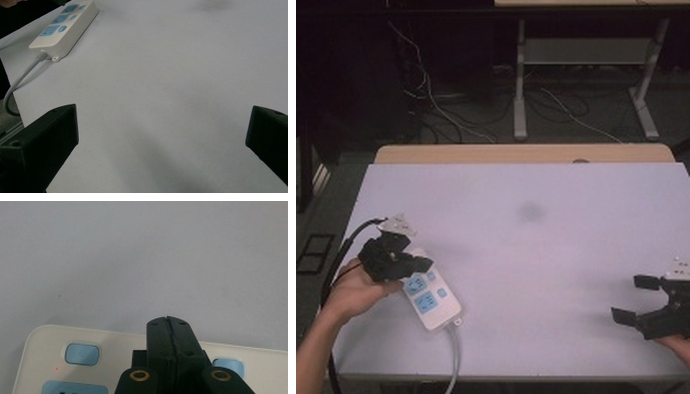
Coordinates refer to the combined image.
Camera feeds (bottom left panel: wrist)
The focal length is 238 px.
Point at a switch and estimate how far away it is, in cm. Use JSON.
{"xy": [82, 353], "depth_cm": 13.8}
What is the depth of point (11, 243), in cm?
19.0
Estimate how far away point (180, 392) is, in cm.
7.7
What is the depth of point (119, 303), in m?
0.181
